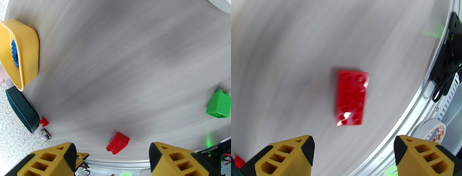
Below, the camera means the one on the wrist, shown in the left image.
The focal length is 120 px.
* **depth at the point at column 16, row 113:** 18 inches
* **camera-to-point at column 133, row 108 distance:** 8 inches
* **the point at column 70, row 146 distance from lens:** 3 inches
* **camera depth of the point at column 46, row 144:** 28 inches
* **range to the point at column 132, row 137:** 9 inches
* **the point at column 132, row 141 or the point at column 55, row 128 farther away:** the point at column 55, row 128
